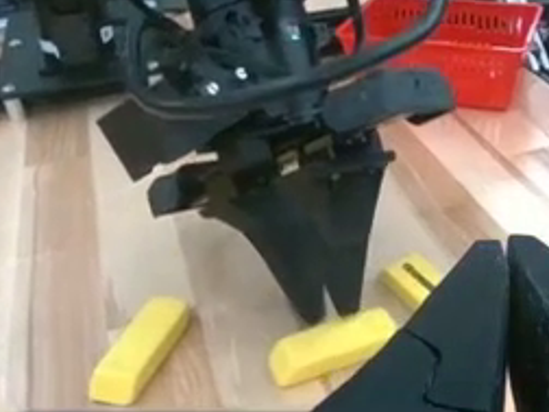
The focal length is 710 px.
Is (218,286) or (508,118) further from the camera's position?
(508,118)

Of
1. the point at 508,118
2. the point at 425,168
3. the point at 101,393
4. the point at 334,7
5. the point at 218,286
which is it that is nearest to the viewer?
the point at 101,393

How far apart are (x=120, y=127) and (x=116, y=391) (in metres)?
0.117

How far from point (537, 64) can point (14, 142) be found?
1.394ft

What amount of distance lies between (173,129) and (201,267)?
12.5 centimetres

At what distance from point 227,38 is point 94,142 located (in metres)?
0.263

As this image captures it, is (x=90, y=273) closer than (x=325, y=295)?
No

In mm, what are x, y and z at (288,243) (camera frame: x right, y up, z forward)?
(9, -18, 365)

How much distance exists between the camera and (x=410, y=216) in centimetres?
43.3

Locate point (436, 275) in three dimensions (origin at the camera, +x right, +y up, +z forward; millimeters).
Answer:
(86, -37, 369)

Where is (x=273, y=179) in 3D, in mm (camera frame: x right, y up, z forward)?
(1, 12, 335)

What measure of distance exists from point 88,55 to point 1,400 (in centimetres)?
33.6

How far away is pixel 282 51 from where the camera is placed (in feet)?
1.102

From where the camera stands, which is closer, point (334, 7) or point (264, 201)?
point (264, 201)

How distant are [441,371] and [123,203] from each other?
436mm

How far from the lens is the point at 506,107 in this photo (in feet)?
1.753

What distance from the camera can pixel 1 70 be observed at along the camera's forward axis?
62.8 cm

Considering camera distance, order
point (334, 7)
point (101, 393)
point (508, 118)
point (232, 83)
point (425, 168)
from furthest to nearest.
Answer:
point (334, 7) > point (508, 118) > point (425, 168) > point (101, 393) > point (232, 83)

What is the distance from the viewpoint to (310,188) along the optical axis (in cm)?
33.3

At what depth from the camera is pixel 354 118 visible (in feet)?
0.961

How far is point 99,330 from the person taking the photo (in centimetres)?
38.8

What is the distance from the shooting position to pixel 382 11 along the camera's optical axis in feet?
2.027

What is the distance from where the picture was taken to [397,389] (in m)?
0.062
